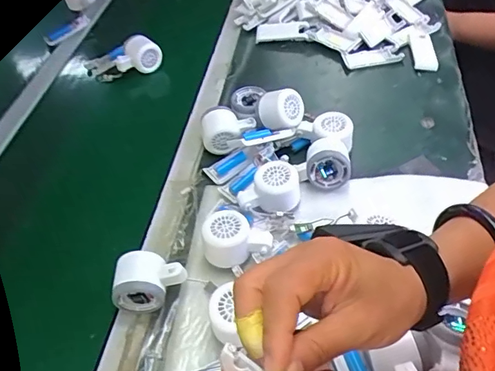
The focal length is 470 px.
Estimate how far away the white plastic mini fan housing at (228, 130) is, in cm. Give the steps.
Opposite edges: (201, 125), (256, 125)
Real size ≈ 8.4 cm
Size in the image = 256 - 201 = 55 px
Distance from the camera = focal length · real size / size in the image = 470 · 8.4 / 55 = 71.8 cm
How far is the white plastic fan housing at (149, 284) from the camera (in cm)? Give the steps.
Opposite edges: (113, 280), (186, 280)
Real size ≈ 8.6 cm
Size in the image = 186 - 113 = 73 px
Distance from the camera = focal length · real size / size in the image = 470 · 8.6 / 73 = 55.4 cm
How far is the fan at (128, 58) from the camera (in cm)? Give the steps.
Opposite edges: (84, 64), (162, 59)
Real size ≈ 15.5 cm
Size in the image = √((162 - 84)² + (64 - 59)²) = 78 px
Distance from the camera = focal length · real size / size in the image = 470 · 15.5 / 78 = 93.4 cm
